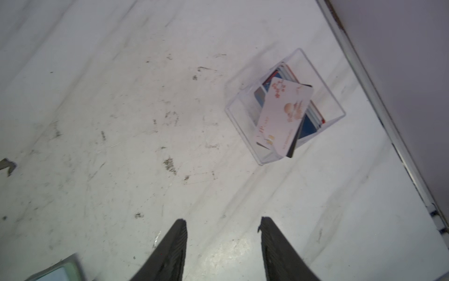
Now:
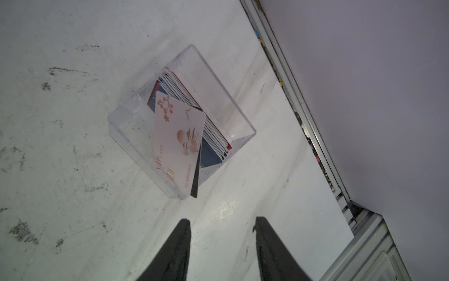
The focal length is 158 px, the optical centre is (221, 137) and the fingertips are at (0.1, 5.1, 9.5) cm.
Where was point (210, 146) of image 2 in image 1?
[308, 118]
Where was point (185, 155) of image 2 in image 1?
[288, 122]
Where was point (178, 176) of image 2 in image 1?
[277, 140]
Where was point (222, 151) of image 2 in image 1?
[318, 123]
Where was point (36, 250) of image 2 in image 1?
[174, 178]
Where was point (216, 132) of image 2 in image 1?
[314, 109]
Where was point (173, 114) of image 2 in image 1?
[284, 92]
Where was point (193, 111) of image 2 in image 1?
[303, 88]
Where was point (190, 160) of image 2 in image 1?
[292, 125]
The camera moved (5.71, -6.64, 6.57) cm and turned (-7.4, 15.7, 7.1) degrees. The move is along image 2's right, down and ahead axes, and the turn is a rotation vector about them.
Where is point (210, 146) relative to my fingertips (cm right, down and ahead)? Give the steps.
Same point in image 1: (308, 118)
Lens distortion: small
With the camera's turn undone = (308, 118) rotated by (7.4, -15.7, -7.1) degrees = (256, 92)
Disparity in y = 92 - 146 = -54 px
Pixels from centre = 92 - 137 = -45 px
Depth = (focal length * move down - pixels from centre * move ahead) / disparity = (158 * (-6.64) - (-45) * 6.57) / (-54) = (-1049.12 - (-295.65)) / (-54) = -753.47 / (-54) = 14.0 cm
Right of the camera = (x - centre x) * depth / focal length = (210 - 221) * 14.0 / 158 = -1.0 cm
Down from the camera = (y - centre y) * depth / focal length = (146 - 137) * 14.0 / 158 = 0.8 cm
Offset = (right, down, depth) - fingertips = (-1.0, 0.8, 14.0) - (0.1, 5.1, 9.5) = (-1.1, -4.3, 4.5) cm
Would the fingertips close on that exact spot? no
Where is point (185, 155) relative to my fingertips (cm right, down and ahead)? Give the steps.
Same point in image 1: (288, 122)
Lens distortion: small
With the camera's turn undone = (288, 122) rotated by (7.4, -15.7, -7.1) degrees = (239, 98)
Disparity in y = 98 - 155 = -57 px
Pixels from centre = 98 - 137 = -39 px
Depth = (focal length * move down - pixels from centre * move ahead) / disparity = (158 * (-6.64) - (-39) * 6.57) / (-57) = (-1049.12 - (-256.23)) / (-57) = -792.89 / (-57) = 13.9 cm
Right of the camera = (x - centre x) * depth / focal length = (185 - 221) * 13.9 / 158 = -3.2 cm
Down from the camera = (y - centre y) * depth / focal length = (155 - 137) * 13.9 / 158 = 1.6 cm
Offset = (right, down, depth) - fingertips = (-3.2, 1.6, 13.9) - (0.1, 5.1, 9.5) = (-3.3, -3.5, 4.4) cm
Would the fingertips close on that exact spot? no
